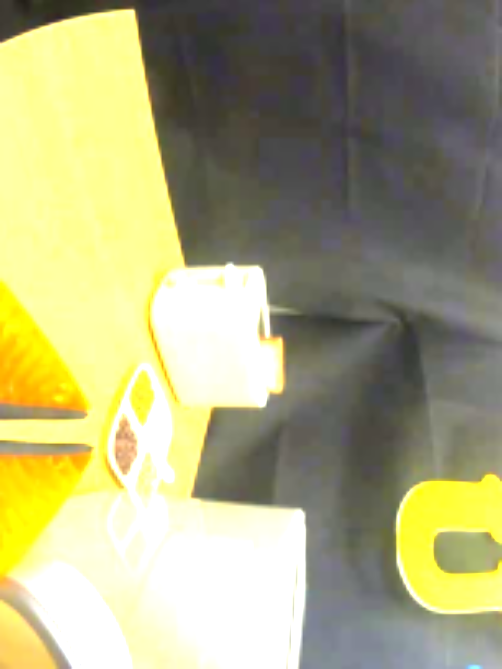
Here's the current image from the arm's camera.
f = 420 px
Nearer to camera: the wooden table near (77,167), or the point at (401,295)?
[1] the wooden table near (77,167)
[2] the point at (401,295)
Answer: [1] the wooden table near (77,167)
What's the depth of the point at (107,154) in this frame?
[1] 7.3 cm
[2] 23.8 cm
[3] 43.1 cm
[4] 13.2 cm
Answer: [3] 43.1 cm
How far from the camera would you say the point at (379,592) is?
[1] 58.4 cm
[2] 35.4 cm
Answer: [1] 58.4 cm
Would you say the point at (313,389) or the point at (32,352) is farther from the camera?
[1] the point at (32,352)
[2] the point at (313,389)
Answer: [2] the point at (313,389)
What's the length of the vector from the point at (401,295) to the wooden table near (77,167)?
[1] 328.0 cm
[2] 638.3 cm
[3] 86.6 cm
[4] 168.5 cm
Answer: [3] 86.6 cm
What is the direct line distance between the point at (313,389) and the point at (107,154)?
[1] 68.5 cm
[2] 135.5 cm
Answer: [1] 68.5 cm
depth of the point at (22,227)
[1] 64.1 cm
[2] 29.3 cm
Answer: [2] 29.3 cm
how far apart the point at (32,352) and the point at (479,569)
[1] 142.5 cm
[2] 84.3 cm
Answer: [2] 84.3 cm
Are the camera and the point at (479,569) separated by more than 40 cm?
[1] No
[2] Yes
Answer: [2] Yes
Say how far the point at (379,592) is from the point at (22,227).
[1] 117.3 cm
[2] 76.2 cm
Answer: [2] 76.2 cm
